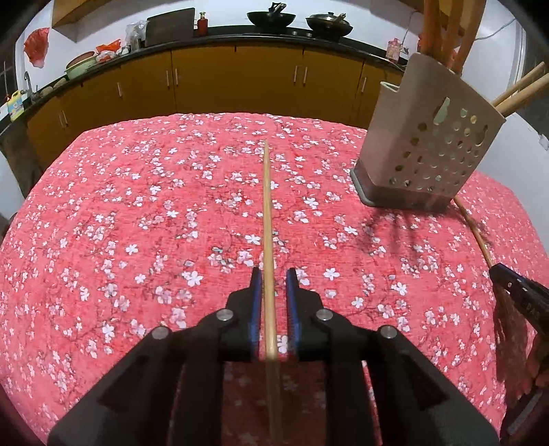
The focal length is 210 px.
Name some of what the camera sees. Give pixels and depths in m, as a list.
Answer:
- perforated utensil holder [425,150]: 0.134 m

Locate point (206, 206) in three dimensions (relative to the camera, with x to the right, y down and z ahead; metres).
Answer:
(-0.055, -0.015, 0.166)

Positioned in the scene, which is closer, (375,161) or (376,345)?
(376,345)

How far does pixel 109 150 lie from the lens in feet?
0.71

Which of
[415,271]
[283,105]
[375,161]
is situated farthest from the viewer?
[283,105]

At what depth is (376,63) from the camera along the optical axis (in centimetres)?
90.3

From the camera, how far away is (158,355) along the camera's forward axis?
5.3 centimetres

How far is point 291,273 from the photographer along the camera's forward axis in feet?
0.36

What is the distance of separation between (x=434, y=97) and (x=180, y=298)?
21.8cm

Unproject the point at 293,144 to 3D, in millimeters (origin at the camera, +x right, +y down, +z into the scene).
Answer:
(24, -95, 240)

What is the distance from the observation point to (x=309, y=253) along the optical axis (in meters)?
0.15

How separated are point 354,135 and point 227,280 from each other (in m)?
0.27

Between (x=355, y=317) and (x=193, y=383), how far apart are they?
0.349ft

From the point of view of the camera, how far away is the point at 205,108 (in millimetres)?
1137

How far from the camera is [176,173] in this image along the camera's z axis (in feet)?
0.63

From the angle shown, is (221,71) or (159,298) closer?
(159,298)

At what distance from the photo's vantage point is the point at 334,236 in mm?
159

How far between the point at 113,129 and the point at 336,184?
36.0 centimetres
